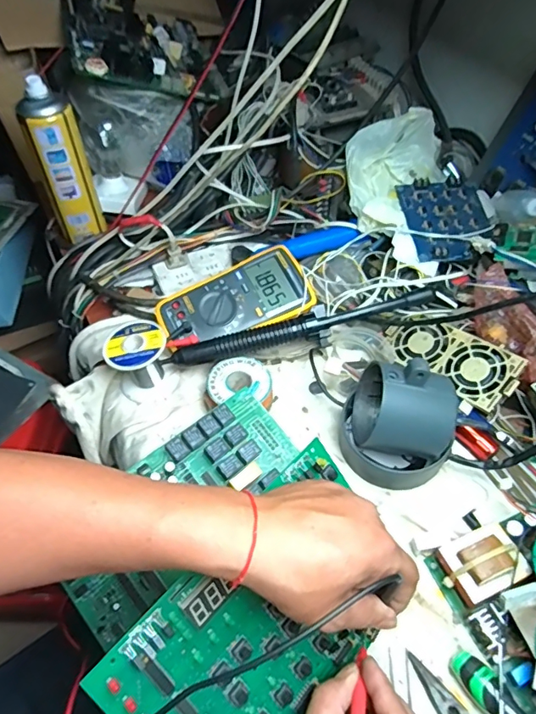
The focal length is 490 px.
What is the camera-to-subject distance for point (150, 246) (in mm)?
655

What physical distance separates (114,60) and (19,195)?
1.153 ft

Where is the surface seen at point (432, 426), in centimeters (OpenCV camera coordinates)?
(14.7, 6.2, 43.6)

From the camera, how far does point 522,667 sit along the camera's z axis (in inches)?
14.31

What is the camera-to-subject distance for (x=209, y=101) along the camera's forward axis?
75.2cm

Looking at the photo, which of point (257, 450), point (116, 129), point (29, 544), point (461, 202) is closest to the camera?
point (29, 544)

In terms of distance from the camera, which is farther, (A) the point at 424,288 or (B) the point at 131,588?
(A) the point at 424,288

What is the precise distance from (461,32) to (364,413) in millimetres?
543

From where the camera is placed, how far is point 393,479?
1.557 ft

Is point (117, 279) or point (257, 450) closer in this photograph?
point (257, 450)

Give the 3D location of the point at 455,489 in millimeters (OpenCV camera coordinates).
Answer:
(182, 129, 473)

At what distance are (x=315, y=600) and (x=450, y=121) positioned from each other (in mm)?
720

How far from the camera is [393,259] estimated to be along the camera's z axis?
1.928 ft

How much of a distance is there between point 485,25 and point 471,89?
3.14 inches

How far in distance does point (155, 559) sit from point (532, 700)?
30.6cm

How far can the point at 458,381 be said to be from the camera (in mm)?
492

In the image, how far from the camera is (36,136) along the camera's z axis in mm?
588

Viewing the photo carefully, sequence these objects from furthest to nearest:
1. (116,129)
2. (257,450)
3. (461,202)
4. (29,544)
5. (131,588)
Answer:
(116,129), (461,202), (257,450), (131,588), (29,544)

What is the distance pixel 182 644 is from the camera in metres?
0.311

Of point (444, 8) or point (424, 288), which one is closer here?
point (424, 288)

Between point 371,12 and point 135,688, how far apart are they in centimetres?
94.4

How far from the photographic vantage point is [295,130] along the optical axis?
2.100 ft

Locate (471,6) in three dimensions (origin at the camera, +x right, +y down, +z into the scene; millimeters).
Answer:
(261, -451, 628)
